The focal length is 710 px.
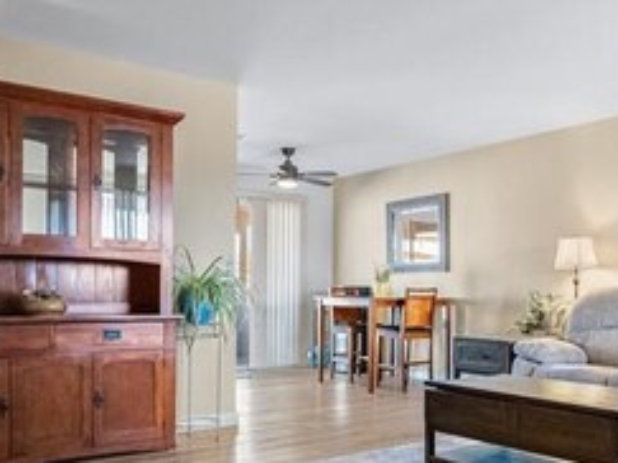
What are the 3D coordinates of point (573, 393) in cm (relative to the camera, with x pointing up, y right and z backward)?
(-76, 125, -314)

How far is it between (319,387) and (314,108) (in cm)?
263

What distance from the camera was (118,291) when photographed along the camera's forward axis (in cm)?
466

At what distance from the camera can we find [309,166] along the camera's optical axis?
8.03 metres

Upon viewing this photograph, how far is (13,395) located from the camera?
384cm

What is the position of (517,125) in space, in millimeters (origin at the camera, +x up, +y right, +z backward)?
(899, 1811, -5966)

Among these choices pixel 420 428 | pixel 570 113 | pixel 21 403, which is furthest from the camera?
pixel 570 113

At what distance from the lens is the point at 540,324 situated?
19.0 feet

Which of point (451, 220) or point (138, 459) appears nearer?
point (138, 459)

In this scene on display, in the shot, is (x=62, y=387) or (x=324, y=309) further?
(x=324, y=309)

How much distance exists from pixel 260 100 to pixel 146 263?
1.66 meters

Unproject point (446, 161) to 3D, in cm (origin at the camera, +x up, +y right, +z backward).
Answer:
(70, 144, -721)

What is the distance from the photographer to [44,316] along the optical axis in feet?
13.3

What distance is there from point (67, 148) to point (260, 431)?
6.82 ft

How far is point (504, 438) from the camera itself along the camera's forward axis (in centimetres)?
312

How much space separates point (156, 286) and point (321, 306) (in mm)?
3341

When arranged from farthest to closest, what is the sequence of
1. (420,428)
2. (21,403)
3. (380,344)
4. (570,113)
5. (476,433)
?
(380,344)
(570,113)
(420,428)
(21,403)
(476,433)

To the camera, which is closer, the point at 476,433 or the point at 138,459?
the point at 476,433

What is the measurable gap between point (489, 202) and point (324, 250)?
271cm

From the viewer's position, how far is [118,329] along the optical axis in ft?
13.7

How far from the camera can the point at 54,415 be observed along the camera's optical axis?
392 cm

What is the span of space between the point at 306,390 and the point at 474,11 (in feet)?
13.0

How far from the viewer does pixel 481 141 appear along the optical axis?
260 inches
